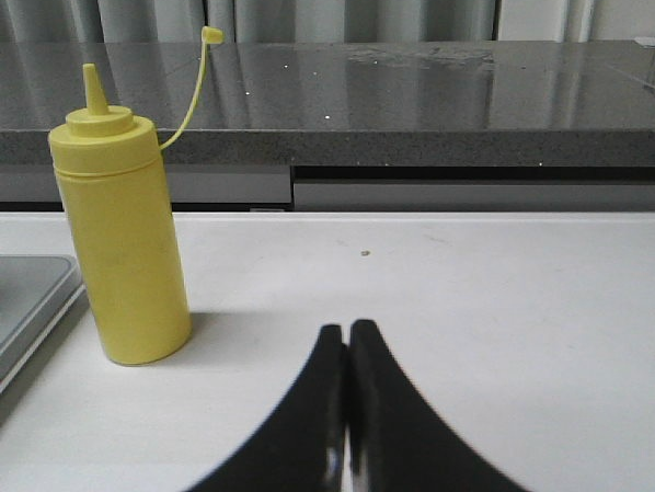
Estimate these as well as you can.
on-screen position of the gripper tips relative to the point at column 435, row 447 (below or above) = above
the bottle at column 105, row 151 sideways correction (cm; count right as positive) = -14.3
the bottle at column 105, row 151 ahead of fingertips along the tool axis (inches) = 8.1
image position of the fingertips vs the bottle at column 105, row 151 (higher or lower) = lower
